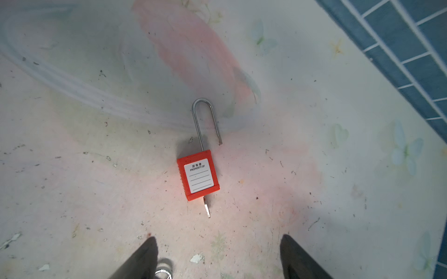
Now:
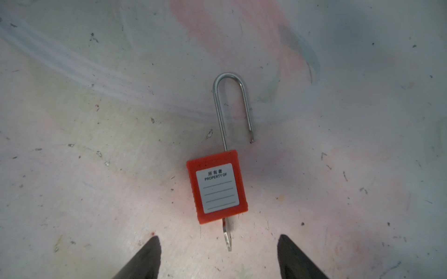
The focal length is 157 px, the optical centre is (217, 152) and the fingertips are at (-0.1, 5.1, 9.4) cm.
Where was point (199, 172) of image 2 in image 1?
[186, 165]
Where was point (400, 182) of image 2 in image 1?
[314, 166]
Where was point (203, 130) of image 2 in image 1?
[186, 137]
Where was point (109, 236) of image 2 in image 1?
[118, 220]
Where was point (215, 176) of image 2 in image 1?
[197, 168]
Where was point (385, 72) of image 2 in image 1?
[300, 97]
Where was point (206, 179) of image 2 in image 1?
[191, 170]
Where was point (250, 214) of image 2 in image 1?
[221, 194]
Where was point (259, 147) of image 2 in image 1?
[224, 148]
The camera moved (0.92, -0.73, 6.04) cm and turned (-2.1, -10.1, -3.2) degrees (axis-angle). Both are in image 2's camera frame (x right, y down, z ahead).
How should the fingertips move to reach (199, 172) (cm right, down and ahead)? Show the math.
Match in image 1: (186, 165)
Lens distortion: small
Without the rotation = (186, 165) rotated by (2.1, 10.1, 3.2) degrees = (214, 158)
Parallax in x = 214 − 199 = 15 px
Pixels from centre = 214 − 217 = -3 px
Depth = (focal length × move right − pixels from centre × move ahead) / parallax = (157 × 0.92 − (-3) × 6.04) / 15 = (144.44 − (-18.12)) / 15 = 162.56 / 15 = 10.8 cm
Right of the camera = (x − centre x) × depth / focal length = (199 − 217) × 10.8 / 157 = -1.2 cm
Down from the camera = (y − centre y) × depth / focal length = (172 − 152) × 10.8 / 157 = 1.4 cm
Offset = (right, down, depth) − fingertips = (-1.2, 1.4, 10.8) − (-0.1, 5.1, 9.4) = (-1.1, -3.7, 1.4) cm
Would the fingertips close on that exact spot? no
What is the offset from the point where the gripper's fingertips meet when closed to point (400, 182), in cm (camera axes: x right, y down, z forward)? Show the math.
Match in image 1: (314, 166)
Lens distortion: small
Without the rotation = (314, 166) rotated by (2.1, 10.1, 3.2) degrees = (356, 169)
Parallax in x = 356 − 400 = -44 px
Pixels from centre = 356 − 217 = 139 px
Depth = (focal length × move right − pixels from centre × move ahead) / parallax = (157 × 0.92 − 139 × 6.04) / (-44) = (144.44 − 839.56) / (-44) = -695.12 / (-44) = 15.8 cm
Right of the camera ≈ 18.5 cm
Down from the camera ≈ 2.8 cm
Offset = (right, down, depth) − fingertips = (18.5, 2.8, 15.8) − (-0.1, 5.1, 9.4) = (18.6, -2.3, 6.4) cm
Would the fingertips close on that exact spot? no
